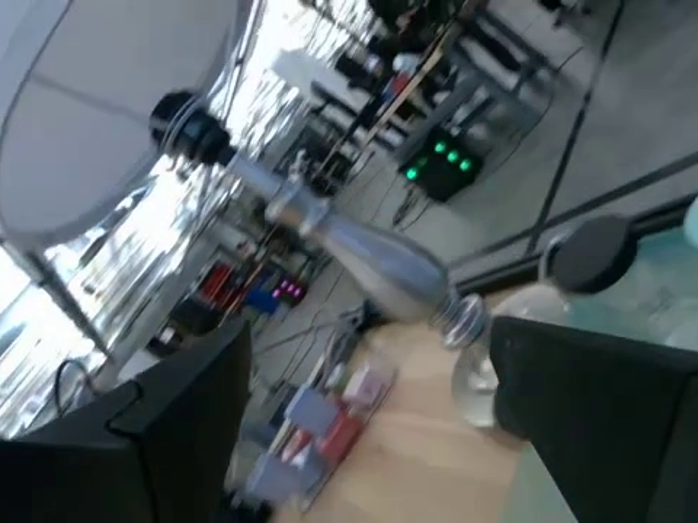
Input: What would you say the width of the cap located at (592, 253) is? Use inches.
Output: 2.0
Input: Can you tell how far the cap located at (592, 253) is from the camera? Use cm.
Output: 23.3
